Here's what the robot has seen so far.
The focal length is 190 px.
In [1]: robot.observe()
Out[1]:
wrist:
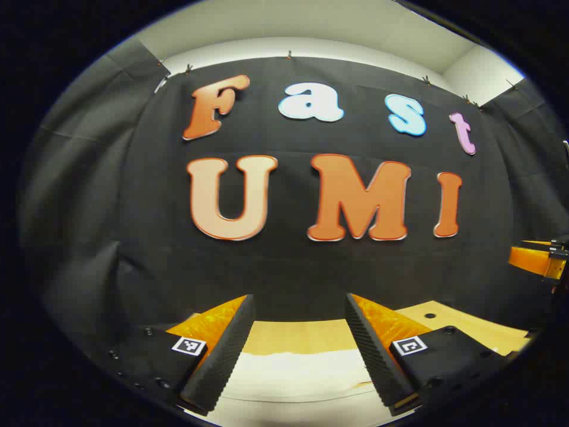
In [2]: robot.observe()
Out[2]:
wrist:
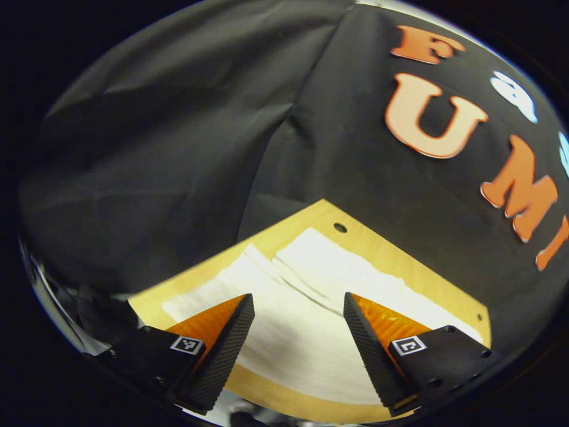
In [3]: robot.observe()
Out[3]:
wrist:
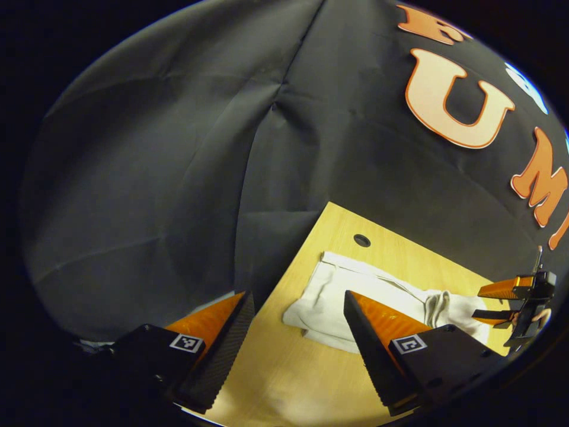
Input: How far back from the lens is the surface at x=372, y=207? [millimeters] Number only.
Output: 576
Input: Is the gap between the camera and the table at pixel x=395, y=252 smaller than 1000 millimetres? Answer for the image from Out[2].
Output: yep
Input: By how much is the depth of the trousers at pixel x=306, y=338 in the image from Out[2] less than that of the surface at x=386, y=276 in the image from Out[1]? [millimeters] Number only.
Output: 377
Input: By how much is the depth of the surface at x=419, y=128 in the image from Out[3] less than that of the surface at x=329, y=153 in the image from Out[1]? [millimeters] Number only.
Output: 253
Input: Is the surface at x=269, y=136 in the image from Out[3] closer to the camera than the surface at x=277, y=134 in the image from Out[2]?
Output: yep
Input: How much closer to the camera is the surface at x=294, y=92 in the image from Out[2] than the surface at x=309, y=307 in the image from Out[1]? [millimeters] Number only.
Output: 89
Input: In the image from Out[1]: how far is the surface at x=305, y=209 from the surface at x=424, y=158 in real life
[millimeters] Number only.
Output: 569
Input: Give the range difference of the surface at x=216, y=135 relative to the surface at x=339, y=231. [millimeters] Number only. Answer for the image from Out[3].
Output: -187
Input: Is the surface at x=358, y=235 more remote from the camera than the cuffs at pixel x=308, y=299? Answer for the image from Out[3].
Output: yep
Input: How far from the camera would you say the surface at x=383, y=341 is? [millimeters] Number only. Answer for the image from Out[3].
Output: 67
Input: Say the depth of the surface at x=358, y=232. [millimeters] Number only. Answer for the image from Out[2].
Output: 603
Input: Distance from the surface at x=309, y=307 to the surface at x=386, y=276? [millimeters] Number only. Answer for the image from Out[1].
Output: 320
